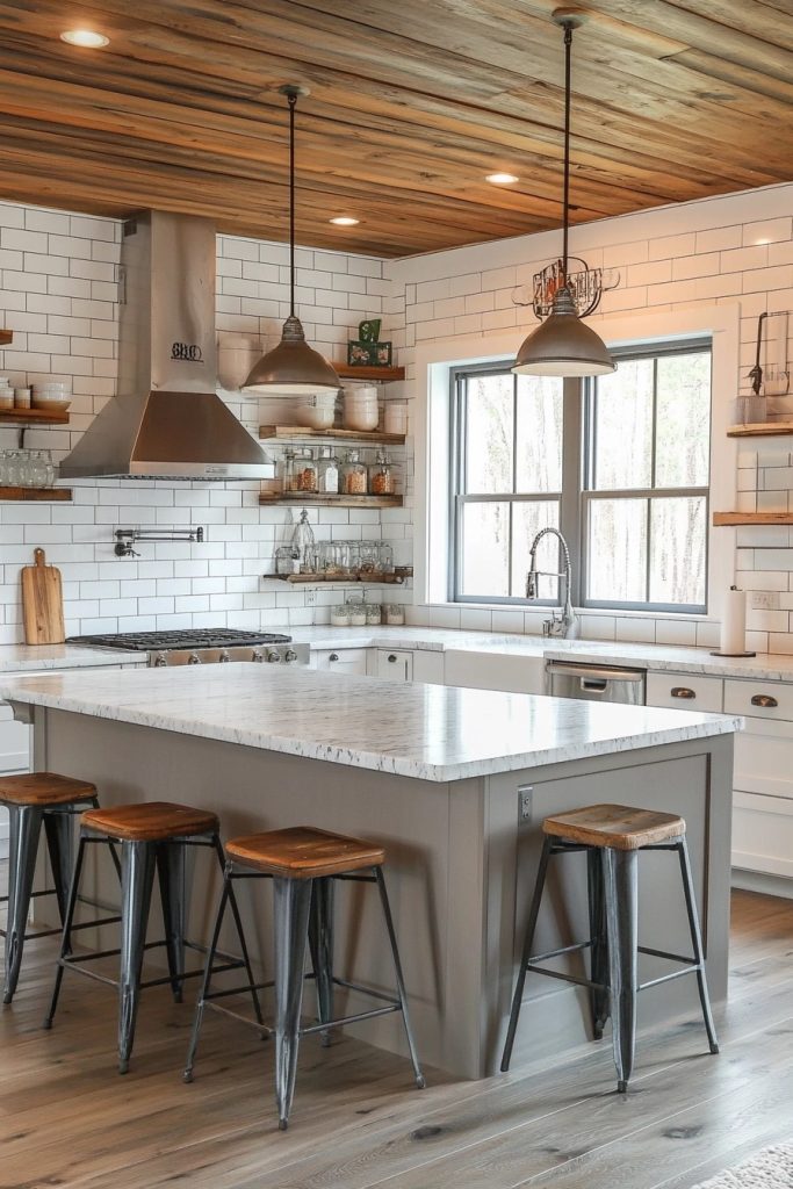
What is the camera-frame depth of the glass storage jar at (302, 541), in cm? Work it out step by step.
Opposite edges: (303, 509), (303, 574)
Real span across the view ~ 36.6 cm
Apparent span = 574 - 509 = 65 px
Focal length ~ 1340 px
Depth = focal length * real span / apparent span = 1340 * 36.6 / 65 = 754.5 cm
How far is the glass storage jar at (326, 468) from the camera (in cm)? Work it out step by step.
Opposite edges: (328, 446), (327, 496)
Real span across the view ~ 27.3 cm
Apparent span = sqrt((328 - 327)**2 + (496 - 446)**2) = 50 px
Depth = focal length * real span / apparent span = 1340 * 27.3 / 50 = 731.6 cm
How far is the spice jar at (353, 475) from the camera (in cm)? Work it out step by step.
Opposite edges: (354, 450), (354, 496)
Real span across the view ~ 25.7 cm
Apparent span = 496 - 450 = 46 px
Depth = focal length * real span / apparent span = 1340 * 25.7 / 46 = 748.7 cm
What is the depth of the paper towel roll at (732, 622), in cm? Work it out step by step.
Opposite edges: (733, 587), (732, 657)
Real span across the view ~ 30.6 cm
Apparent span = sqrt((733 - 732)**2 + (657 - 587)**2) = 70 px
Depth = focal length * real span / apparent span = 1340 * 30.6 / 70 = 585.8 cm
